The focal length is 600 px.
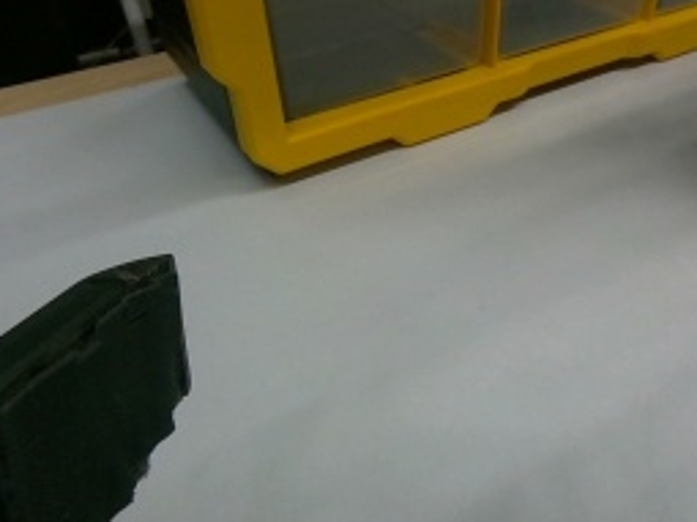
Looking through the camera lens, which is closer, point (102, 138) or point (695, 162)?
point (695, 162)

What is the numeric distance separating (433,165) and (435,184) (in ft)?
0.053

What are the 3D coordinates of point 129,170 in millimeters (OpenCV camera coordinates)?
(-105, -44, 302)

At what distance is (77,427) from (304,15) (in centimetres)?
21.1

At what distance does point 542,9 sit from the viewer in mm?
302

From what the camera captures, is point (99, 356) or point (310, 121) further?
point (310, 121)

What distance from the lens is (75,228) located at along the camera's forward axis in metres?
0.269

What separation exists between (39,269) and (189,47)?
0.116 m

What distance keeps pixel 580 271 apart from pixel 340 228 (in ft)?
0.328

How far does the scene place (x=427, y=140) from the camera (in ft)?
0.989

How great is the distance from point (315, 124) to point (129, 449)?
0.211 meters

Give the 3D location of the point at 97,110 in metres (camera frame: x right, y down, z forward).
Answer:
(-0.140, -0.085, 0.353)

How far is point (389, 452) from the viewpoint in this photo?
0.567ft

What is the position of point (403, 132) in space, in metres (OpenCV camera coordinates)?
(0.027, -0.063, 0.291)

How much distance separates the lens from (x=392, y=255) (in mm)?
238

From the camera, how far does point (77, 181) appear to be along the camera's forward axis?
0.298 m

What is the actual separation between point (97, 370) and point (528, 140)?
10.39 inches

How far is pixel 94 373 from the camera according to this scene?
0.072 metres

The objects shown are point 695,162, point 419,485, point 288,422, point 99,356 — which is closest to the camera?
point 99,356

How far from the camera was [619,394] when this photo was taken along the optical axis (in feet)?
0.585

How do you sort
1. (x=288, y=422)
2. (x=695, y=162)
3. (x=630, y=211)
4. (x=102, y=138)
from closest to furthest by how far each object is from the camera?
1. (x=288, y=422)
2. (x=630, y=211)
3. (x=695, y=162)
4. (x=102, y=138)

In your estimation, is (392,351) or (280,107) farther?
(280,107)

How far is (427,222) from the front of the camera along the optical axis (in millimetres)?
252
